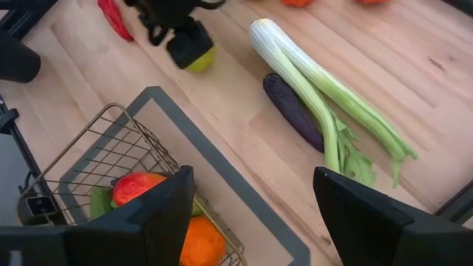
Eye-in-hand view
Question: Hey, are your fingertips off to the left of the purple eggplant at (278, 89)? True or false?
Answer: True

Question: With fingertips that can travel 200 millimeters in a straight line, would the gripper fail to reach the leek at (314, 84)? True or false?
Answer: True

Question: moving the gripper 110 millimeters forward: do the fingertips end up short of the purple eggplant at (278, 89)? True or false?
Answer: True

